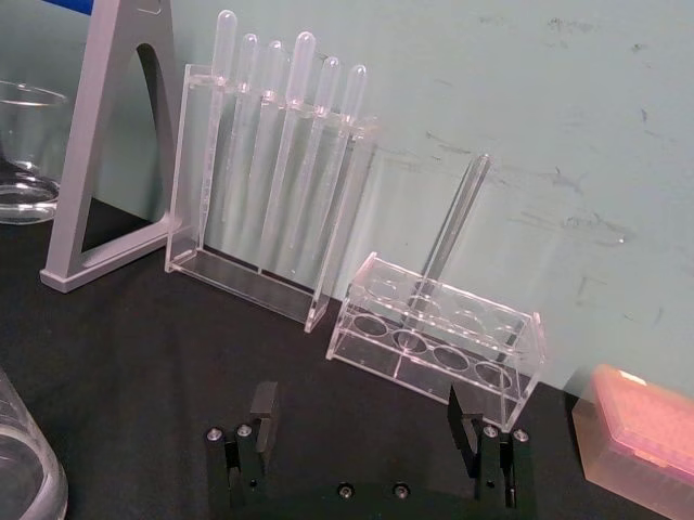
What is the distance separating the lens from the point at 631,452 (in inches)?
11.21

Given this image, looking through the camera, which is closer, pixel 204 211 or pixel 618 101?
pixel 618 101

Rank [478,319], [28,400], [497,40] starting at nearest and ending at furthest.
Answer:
1. [28,400]
2. [497,40]
3. [478,319]

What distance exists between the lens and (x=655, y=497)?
0.960 feet

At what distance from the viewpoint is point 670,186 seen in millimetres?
315

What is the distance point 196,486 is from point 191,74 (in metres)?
0.293

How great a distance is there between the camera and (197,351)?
322mm

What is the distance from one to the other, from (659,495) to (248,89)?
16.59 inches

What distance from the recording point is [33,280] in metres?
0.344

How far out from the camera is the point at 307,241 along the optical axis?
431mm

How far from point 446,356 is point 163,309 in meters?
0.246

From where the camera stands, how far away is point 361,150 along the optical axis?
0.340 meters

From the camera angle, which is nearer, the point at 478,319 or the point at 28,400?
the point at 28,400

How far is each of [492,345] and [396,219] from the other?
143 millimetres

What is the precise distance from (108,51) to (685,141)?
41.7 cm

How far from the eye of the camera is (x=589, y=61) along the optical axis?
0.305 metres

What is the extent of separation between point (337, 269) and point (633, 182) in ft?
0.857

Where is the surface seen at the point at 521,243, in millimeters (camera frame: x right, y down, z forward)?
(152, -15, 365)

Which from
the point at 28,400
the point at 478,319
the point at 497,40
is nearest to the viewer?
the point at 28,400

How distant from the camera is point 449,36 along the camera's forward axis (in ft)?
1.078

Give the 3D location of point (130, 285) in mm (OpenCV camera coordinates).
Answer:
(-185, 22, 369)

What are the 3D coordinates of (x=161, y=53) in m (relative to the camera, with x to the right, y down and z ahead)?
(-0.149, -0.169, 0.345)

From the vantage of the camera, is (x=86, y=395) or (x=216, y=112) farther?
(x=216, y=112)
